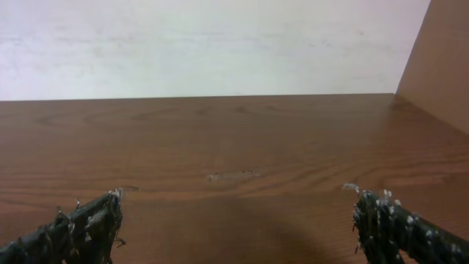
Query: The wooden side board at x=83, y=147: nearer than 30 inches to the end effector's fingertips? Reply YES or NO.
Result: YES
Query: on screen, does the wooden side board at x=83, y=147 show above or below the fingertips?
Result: above
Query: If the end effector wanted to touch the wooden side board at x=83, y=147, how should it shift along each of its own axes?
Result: 10.5 inches left, then 5.2 inches down, then 11.7 inches forward
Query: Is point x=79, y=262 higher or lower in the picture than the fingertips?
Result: lower
